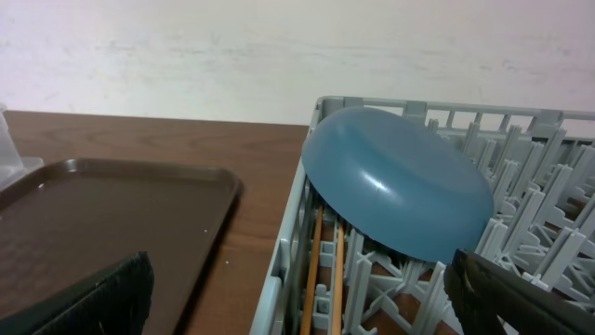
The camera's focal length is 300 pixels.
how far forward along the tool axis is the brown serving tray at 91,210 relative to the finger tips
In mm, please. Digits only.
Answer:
244
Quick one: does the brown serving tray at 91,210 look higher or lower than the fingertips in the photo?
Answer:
higher
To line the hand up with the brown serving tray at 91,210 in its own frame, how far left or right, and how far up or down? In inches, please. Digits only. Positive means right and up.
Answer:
-10.1, -5.3
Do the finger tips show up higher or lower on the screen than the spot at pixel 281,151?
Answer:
lower
